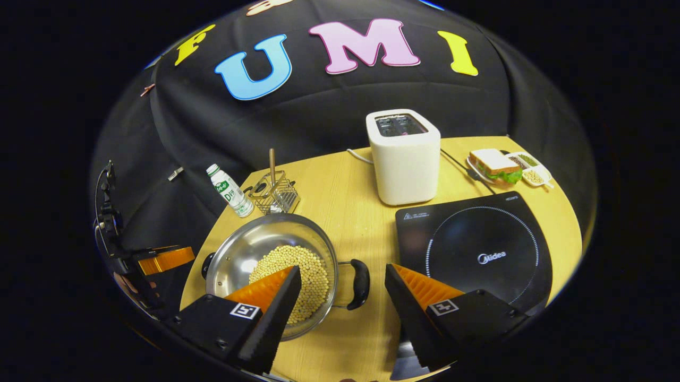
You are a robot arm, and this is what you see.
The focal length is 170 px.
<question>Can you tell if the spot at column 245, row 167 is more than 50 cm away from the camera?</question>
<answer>Yes.</answer>
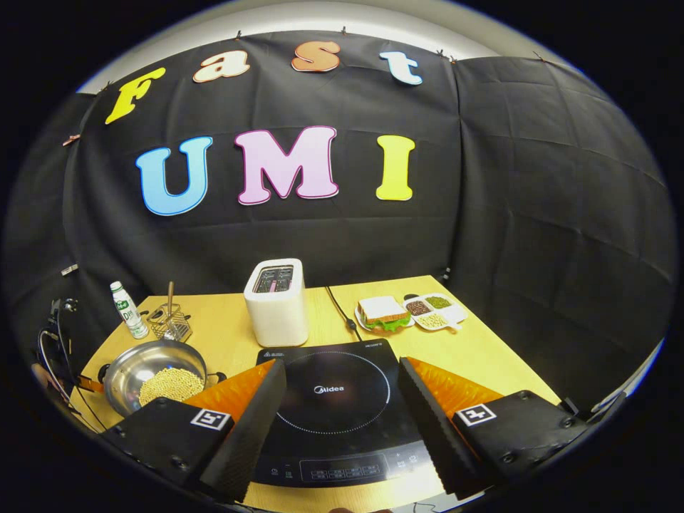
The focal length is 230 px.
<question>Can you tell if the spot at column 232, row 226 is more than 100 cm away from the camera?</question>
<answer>No.</answer>
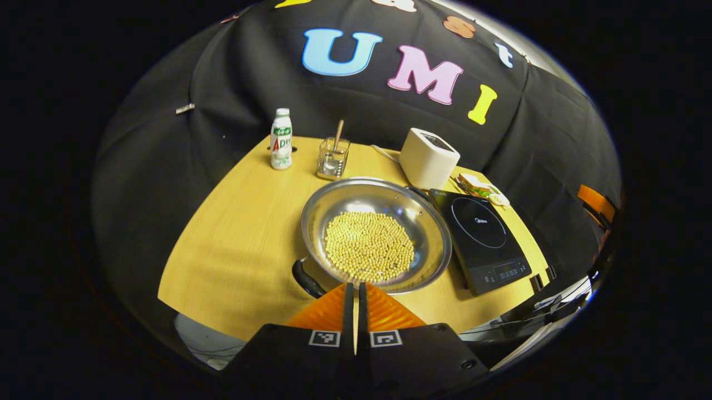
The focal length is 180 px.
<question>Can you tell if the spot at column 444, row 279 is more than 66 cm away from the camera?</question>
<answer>No.</answer>
